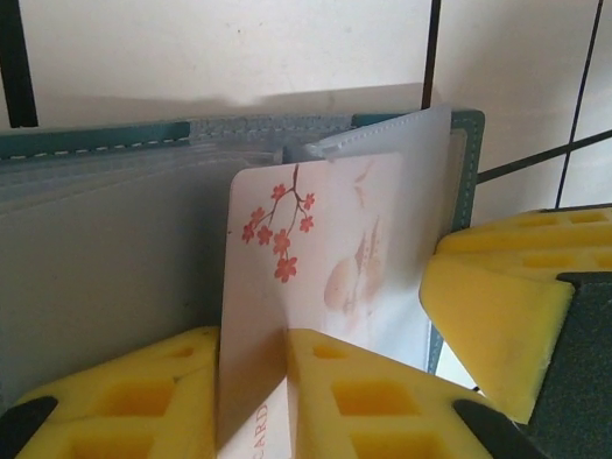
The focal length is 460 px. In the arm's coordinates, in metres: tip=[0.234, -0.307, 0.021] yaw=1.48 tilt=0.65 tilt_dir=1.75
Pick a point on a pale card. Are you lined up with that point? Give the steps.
Pale card: pixel (308, 251)
Going straight down, the gripper lands at: (254, 350)
Error right in the picture ~ 0.011 m
Error up in the picture ~ 0.020 m
Picture right, in the arm's axes = (cos(yaw), sin(yaw)) = (cos(1.48), sin(1.48)) = (0.091, 0.996)
Picture up, in the arm's axes = (-sin(yaw), cos(yaw)) = (-0.996, 0.091)
Move = error right * picture right + error up * picture up = 0.011 * (0.091, 0.996) + 0.020 * (-0.996, 0.091) = (-0.019, 0.013) m
Goal = tip + move = (0.234, -0.307) + (-0.019, 0.013) = (0.215, -0.294) m
Distance to move = sqrt((-0.019)**2 + 0.013**2) = 0.023 m
Lined up (within 0.02 m)? 0.023 >= 0.02, so no
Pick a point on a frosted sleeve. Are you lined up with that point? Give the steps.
Frosted sleeve: pixel (407, 192)
Going straight down, the gripper lands at: (254, 350)
Error right in the picture ~ 0.050 m
Error up in the picture ~ 0.023 m
Picture right, in the arm's axes = (cos(yaw), sin(yaw)) = (cos(1.48), sin(1.48)) = (0.091, 0.996)
Picture up, in the arm's axes = (-sin(yaw), cos(yaw)) = (-0.996, 0.091)
Move = error right * picture right + error up * picture up = 0.050 * (0.091, 0.996) + 0.023 * (-0.996, 0.091) = (-0.018, 0.052) m
Goal = tip + move = (0.234, -0.307) + (-0.018, 0.052) = (0.216, -0.255) m
Distance to move = sqrt((-0.018)**2 + 0.052**2) = 0.055 m
Lined up (within 0.02 m)? 0.055 >= 0.02, so no
